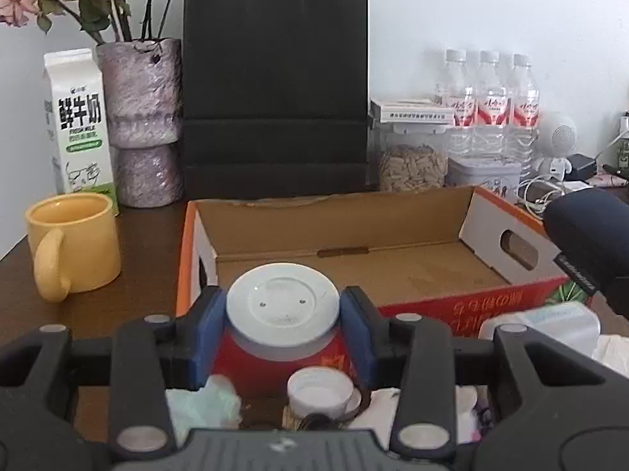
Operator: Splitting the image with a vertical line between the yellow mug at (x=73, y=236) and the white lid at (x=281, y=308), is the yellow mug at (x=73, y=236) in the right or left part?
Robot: Left.
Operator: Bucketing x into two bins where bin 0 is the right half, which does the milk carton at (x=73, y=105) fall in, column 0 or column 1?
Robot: Column 1.
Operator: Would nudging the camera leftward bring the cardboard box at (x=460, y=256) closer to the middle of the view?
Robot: No.
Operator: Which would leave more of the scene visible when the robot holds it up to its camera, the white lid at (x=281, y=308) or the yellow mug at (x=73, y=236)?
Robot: The white lid.
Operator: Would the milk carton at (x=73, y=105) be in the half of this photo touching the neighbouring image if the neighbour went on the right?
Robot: No.
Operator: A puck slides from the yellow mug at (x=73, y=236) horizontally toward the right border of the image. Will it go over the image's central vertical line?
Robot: Yes.
